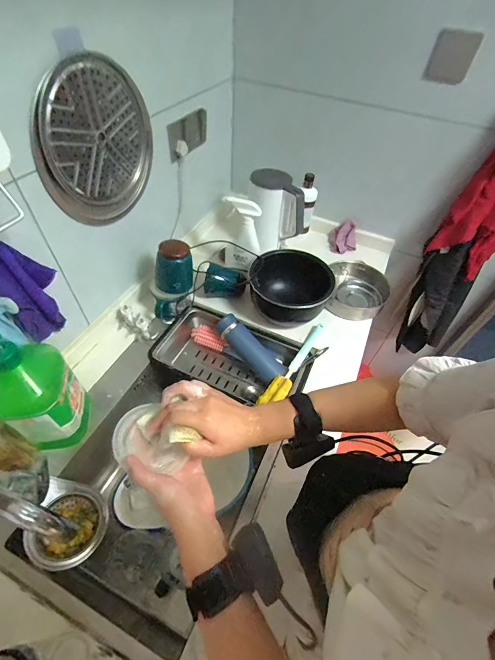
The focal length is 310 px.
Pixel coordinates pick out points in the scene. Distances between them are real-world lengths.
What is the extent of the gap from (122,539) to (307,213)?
1092 mm

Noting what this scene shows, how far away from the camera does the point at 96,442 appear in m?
0.72

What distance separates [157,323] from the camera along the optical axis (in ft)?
2.84

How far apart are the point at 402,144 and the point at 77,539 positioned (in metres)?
1.30

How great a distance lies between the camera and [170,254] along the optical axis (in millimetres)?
755

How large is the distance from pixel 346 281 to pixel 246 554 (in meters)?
0.80

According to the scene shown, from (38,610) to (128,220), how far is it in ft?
2.66

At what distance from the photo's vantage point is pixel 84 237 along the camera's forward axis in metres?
0.75

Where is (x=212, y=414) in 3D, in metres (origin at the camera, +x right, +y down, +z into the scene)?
(-0.043, 0.103, 0.383)

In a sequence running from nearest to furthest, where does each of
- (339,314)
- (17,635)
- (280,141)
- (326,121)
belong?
(17,635) < (339,314) < (326,121) < (280,141)

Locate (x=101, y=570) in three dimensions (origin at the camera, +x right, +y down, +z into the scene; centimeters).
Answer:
(-30.1, 49.7, 64.4)

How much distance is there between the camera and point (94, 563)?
0.65 m

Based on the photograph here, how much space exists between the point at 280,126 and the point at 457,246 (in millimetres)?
732

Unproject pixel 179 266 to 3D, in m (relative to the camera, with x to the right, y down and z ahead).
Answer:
(-0.170, -0.157, 0.776)

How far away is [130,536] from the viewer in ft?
2.28

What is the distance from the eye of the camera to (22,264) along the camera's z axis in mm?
522

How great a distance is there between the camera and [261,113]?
43.71 inches

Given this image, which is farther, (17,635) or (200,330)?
(200,330)

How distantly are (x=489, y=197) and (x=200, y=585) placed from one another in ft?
3.18

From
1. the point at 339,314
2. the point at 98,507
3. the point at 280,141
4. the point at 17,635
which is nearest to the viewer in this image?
the point at 17,635

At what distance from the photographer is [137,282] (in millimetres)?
883

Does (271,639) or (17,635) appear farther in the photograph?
(17,635)
